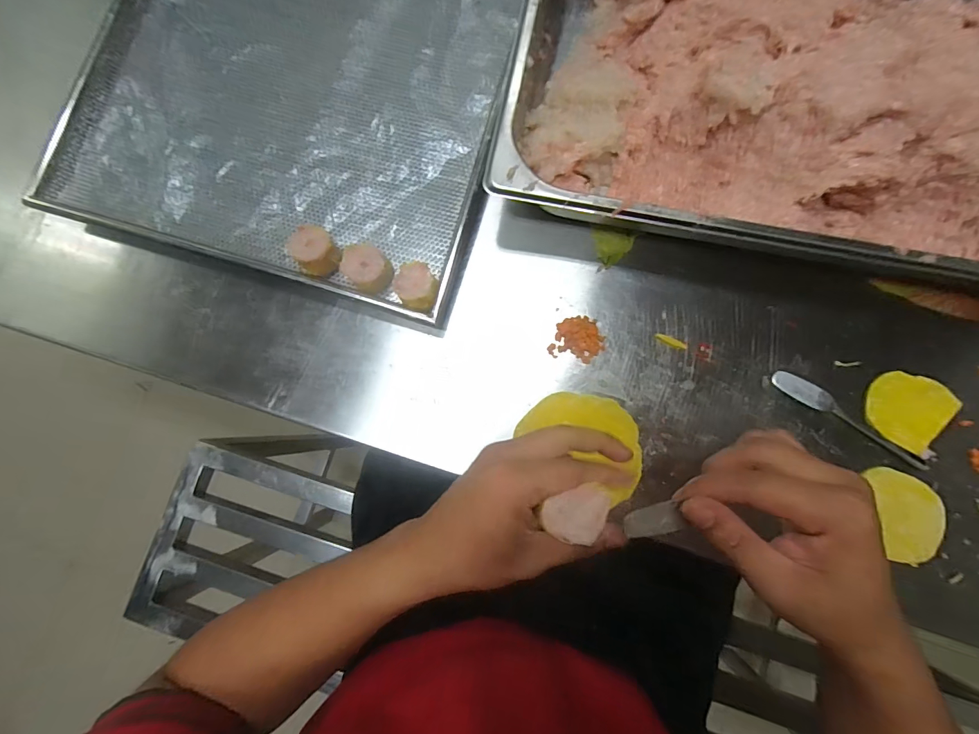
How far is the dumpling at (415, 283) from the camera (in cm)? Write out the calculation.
Endpoints: (415, 261), (415, 311)
Actual span: about 4.6 cm
Apparent span = 311 - 261 = 50 px
Focal length: about 420 px
Distance from the camera = focal length * actual span / apparent span = 420 * 4.6 / 50 = 38.6 cm
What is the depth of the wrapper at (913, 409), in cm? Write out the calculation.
Endpoints: (872, 381), (941, 432)
Actual span: about 7.3 cm
Apparent span = sqrt((941 - 872)^2 + (432 - 381)^2) = 86 px
Distance from the camera = focal length * actual span / apparent span = 420 * 7.3 / 86 = 35.7 cm
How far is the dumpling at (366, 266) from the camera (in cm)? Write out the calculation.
Endpoints: (338, 269), (393, 269)
Actual span: about 5.1 cm
Apparent span = 393 - 338 = 55 px
Distance from the camera = focal length * actual span / apparent span = 420 * 5.1 / 55 = 38.9 cm
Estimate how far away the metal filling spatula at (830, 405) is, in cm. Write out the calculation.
Endpoints: (770, 377), (928, 466)
Actual span: about 15.6 cm
Apparent span = sqrt((928 - 770)^2 + (466 - 377)^2) = 181 px
Distance from the camera = focal length * actual span / apparent span = 420 * 15.6 / 181 = 36.2 cm
